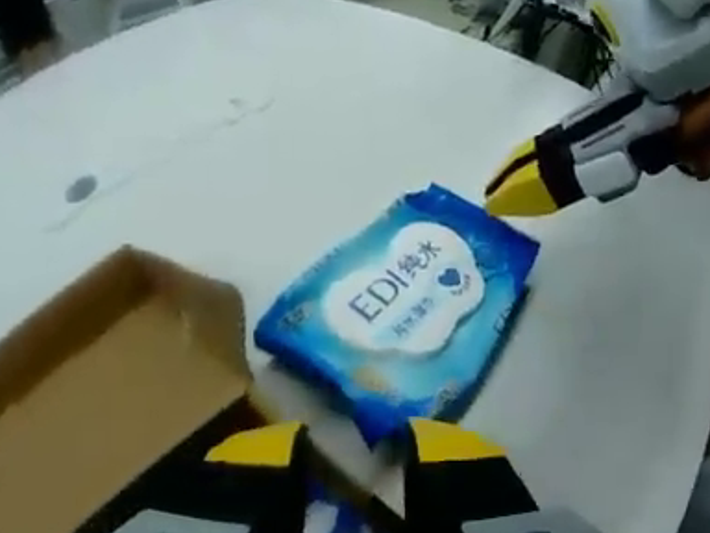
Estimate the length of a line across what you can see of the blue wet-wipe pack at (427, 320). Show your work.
True size ≈ 11.7 cm
Edge pixels: (342, 245), (485, 371)
Apparent size = √((485 − 342)² + (371 − 245)²) = 191 px
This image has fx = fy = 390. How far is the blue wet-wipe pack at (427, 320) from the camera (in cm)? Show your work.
Distance from the camera = focal length × true size ÷ apparent size = 390 × 11.7 ÷ 191 = 23.9 cm
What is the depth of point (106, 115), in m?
0.432
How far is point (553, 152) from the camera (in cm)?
20.1
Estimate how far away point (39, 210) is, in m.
0.314
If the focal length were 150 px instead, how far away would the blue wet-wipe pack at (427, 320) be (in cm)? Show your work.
Distance from the camera = focal length × true size ÷ apparent size = 150 × 11.7 ÷ 191 = 9.2 cm
